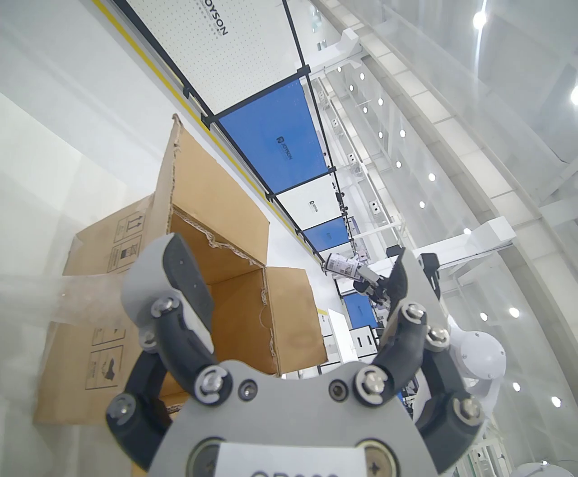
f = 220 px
[request] How far back from the lens is the box located at (216, 280)?
[1] 0.5 metres
[2] 0.2 metres
[3] 0.8 metres
[4] 0.4 metres
[reply] [1]
[request] Camera-to-point at (298, 366) range?
[1] 0.3 metres
[2] 0.5 metres
[reply] [2]
[request] please estimate depth for the point at (472, 201)
[1] 5.0 metres
[2] 2.8 metres
[3] 1.6 metres
[4] 0.9 metres
[reply] [1]
